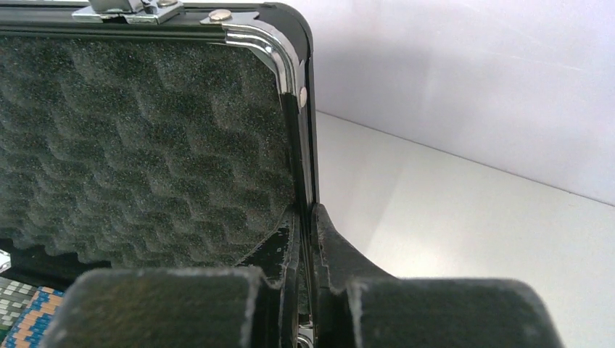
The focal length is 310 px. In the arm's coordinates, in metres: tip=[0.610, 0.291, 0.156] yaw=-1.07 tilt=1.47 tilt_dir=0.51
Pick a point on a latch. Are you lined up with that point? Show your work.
Latch: at (133, 14)
Going straight down, the gripper lands at: (306, 209)
Gap right in the picture ≈ -0.046 m
Gap up in the picture ≈ 0.032 m
Picture right, in the arm's axes = (cos(yaw), sin(yaw)) = (cos(-1.07), sin(-1.07)) = (0.480, -0.877)
Picture up, in the arm's axes = (-sin(yaw), cos(yaw)) = (0.877, 0.480)
Move = gap right × picture right + gap up × picture up = -0.046 × (0.480, -0.877) + 0.032 × (0.877, 0.480) = (0.006, 0.056) m
Goal = tip + move = (0.610, 0.291) + (0.006, 0.056) = (0.616, 0.347) m
Distance to move = √(0.006² + 0.056²) = 0.056 m
Lined up (within 0.02 m)? 0.056 ≥ 0.02, so no
